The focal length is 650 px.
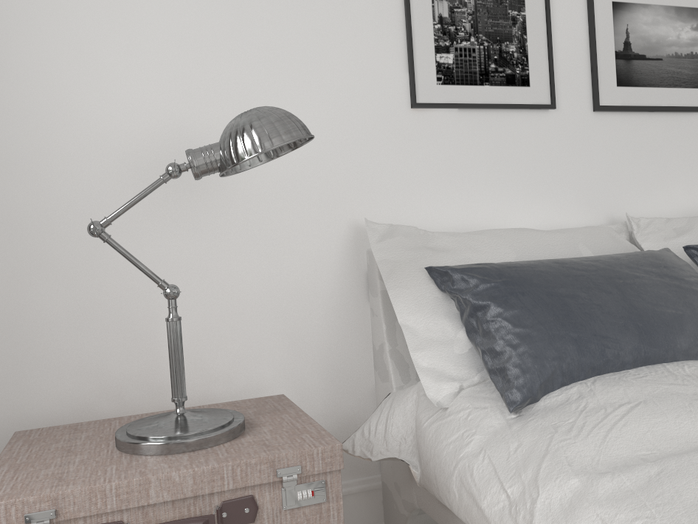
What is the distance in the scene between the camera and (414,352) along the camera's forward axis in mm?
1646

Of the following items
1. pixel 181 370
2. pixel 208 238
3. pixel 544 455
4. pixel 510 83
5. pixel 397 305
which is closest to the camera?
pixel 544 455

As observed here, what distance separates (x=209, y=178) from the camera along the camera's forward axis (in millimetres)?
1897

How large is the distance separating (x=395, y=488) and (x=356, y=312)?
1.76 ft

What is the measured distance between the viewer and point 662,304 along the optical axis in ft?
5.35

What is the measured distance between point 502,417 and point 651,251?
0.80 m

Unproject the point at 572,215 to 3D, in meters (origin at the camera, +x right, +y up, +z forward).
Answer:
(0.79, 0.16, 2.30)

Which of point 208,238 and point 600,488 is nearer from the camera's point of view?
point 600,488

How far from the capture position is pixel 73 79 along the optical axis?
5.85 feet

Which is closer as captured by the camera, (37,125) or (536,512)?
(536,512)

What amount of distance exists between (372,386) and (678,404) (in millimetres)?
953

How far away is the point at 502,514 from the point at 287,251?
1021 mm

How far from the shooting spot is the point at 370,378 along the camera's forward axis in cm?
205

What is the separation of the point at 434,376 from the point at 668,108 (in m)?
1.53

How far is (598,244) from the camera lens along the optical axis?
2.02 m

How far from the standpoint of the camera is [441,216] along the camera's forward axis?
2134 millimetres

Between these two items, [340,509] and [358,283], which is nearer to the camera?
[340,509]

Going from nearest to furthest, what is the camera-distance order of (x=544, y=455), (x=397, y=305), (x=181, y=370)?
1. (x=544, y=455)
2. (x=181, y=370)
3. (x=397, y=305)

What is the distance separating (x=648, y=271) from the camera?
5.72 ft

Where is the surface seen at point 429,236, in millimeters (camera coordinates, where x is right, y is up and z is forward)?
(234, 74, 1909)

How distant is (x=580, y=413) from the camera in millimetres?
1337

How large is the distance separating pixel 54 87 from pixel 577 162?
1.69m

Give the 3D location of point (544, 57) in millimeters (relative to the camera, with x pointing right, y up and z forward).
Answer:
(674, 704, 2251)
